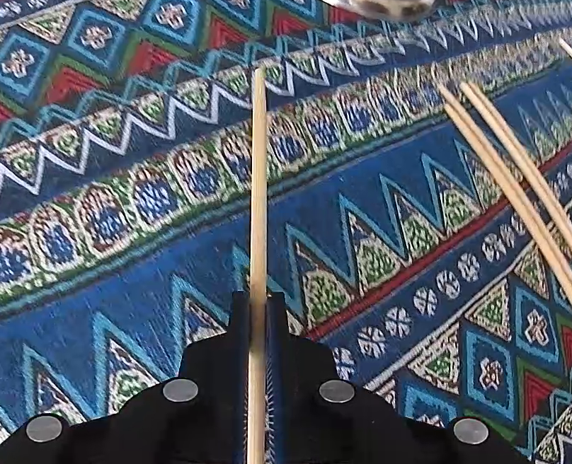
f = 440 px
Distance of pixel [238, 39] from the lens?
187 mm
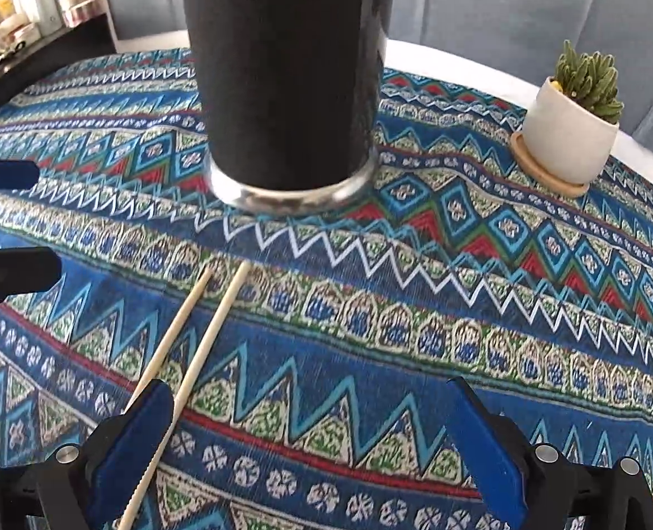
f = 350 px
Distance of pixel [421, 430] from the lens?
127 mm
